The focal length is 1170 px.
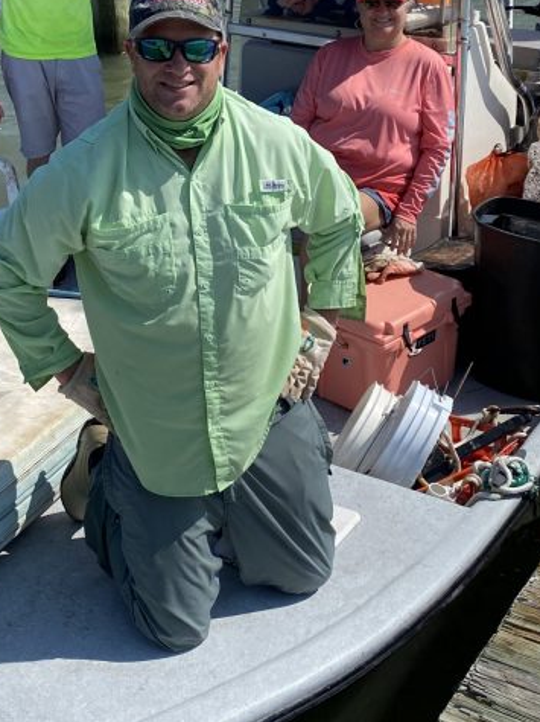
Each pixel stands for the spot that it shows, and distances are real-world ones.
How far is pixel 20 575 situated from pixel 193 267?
1.05 meters

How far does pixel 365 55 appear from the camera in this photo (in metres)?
4.25

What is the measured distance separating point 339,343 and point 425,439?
22.0 inches

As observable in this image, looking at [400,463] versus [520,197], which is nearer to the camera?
[400,463]

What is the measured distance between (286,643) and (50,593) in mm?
619

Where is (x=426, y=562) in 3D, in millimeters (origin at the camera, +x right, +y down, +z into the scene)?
(417, 531, 3169)

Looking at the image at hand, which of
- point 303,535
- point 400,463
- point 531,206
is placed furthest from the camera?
point 531,206

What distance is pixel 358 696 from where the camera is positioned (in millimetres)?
3690

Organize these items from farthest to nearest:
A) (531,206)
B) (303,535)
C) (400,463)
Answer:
(531,206), (400,463), (303,535)

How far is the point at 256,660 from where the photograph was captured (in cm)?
288

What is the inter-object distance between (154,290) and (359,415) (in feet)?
4.51

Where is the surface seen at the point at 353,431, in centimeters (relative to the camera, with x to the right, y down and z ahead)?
(27, 22, 375)

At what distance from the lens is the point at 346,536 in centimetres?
326

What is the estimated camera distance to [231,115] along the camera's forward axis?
259cm

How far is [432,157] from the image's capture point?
167 inches

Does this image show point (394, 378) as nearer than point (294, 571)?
No

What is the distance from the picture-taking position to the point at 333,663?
287cm

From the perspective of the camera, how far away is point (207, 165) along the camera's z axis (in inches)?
99.7

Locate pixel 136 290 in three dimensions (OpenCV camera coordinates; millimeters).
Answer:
(-294, -156, 2559)

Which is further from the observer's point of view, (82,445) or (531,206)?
(531,206)

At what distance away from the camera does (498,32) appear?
487 cm

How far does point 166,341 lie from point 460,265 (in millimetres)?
2188

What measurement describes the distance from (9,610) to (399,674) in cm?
140
